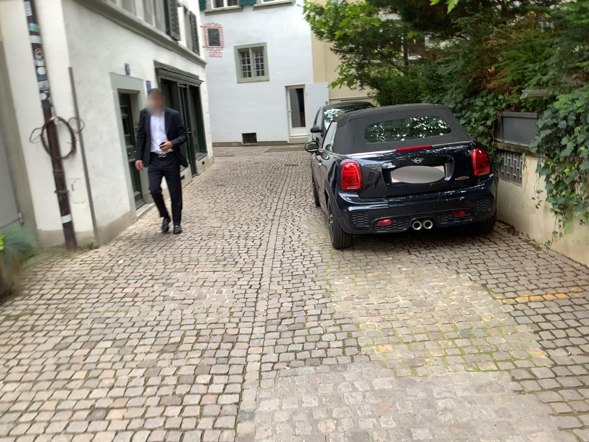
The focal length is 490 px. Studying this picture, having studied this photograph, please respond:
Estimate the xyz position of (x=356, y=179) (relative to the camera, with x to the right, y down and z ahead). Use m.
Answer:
(0.64, -0.40, 4.64)

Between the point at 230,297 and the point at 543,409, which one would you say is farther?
the point at 230,297

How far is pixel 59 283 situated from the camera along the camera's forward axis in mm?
4664

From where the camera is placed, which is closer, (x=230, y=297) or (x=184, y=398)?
(x=184, y=398)

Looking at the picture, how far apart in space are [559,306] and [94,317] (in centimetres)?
336

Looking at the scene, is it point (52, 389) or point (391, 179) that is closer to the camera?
point (52, 389)

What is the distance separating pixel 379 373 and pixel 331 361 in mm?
310

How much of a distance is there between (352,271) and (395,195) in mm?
877

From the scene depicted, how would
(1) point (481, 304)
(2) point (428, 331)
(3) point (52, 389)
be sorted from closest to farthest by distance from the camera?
(3) point (52, 389), (2) point (428, 331), (1) point (481, 304)

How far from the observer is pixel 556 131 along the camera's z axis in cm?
401

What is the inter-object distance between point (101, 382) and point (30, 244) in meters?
2.23

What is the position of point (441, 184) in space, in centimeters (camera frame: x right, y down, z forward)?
(147, -36, 472)

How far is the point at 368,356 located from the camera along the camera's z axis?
2889 millimetres

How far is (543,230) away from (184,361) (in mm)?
3437

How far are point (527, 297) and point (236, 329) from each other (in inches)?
80.6

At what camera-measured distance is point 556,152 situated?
4.00 metres

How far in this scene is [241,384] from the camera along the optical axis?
8.98 feet

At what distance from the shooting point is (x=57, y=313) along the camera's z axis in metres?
3.94

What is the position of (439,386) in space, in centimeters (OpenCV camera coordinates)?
(77, 85, 252)

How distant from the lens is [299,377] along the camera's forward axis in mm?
2748

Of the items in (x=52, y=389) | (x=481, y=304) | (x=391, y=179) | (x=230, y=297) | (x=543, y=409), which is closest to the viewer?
(x=543, y=409)

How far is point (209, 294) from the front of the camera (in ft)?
13.5

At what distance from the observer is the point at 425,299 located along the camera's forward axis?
141 inches
